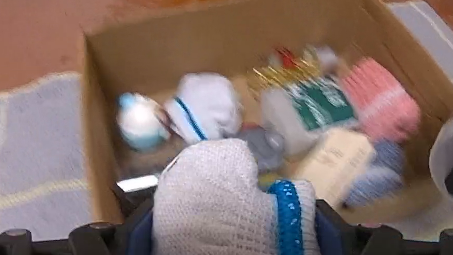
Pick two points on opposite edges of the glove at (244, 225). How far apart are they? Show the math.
Actual span ≈ 5.5 cm
Edge pixels: (153, 224), (316, 227)
Apparent span = sqrt((316 - 153)^2 + (227 - 224)^2) = 163 px
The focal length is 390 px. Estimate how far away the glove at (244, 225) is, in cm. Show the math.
Distance = focal length * actual span / apparent span = 390 * 5.5 / 163 = 13.2 cm
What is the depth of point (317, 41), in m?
0.42
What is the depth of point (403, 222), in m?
0.33
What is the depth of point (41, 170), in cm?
34.6
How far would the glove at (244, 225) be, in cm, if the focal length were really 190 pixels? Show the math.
Distance = focal length * actual span / apparent span = 190 * 5.5 / 163 = 6.4 cm
